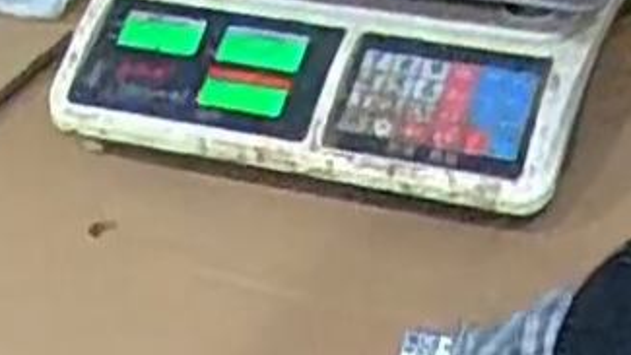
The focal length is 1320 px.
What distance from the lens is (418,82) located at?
0.797 m

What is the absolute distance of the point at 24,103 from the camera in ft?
2.855

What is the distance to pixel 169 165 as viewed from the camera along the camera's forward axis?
815 millimetres

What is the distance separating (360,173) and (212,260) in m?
0.101

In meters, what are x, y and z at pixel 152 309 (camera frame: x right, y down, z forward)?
(-0.093, 0.076, 0.756)

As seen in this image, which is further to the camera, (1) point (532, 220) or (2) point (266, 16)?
(2) point (266, 16)

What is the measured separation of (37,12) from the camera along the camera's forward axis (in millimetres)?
1005

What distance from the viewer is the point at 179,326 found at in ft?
2.488

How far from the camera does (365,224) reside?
76.4 cm

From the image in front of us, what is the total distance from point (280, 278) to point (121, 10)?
224 millimetres

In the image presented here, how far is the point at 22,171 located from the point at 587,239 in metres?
0.345

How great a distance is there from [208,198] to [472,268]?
0.538ft

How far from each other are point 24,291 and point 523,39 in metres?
0.335

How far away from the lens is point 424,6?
0.820 metres

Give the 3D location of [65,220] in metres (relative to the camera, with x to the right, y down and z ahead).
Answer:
(-0.149, 0.025, 0.787)

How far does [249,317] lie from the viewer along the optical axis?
2.506 feet

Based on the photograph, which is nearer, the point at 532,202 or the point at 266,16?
the point at 532,202

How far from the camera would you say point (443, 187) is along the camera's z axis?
0.760 metres

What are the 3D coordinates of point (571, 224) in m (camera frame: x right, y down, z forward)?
(0.151, 0.028, 0.775)

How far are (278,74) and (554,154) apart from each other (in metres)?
0.178
